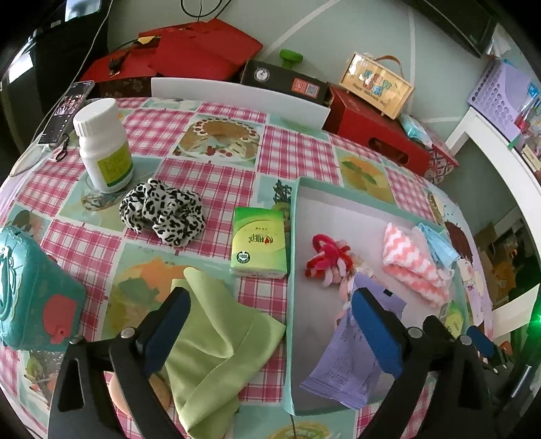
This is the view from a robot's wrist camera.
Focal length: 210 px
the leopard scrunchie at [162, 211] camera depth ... 0.163 metres
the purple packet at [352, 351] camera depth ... 0.125 metres
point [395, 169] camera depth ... 0.377 metres
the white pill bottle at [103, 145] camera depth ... 0.139 metres
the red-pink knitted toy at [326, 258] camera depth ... 0.177 metres
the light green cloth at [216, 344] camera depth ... 0.137 metres
